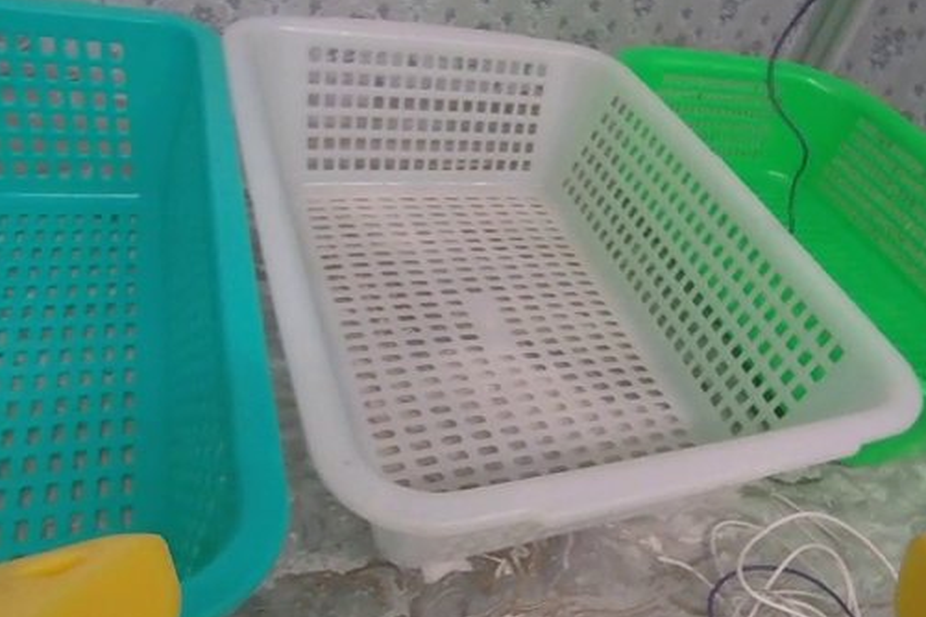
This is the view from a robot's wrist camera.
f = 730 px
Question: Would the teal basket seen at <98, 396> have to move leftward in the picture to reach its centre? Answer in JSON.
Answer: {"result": "no"}

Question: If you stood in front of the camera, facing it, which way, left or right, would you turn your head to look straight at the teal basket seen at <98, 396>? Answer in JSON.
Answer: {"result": "right"}

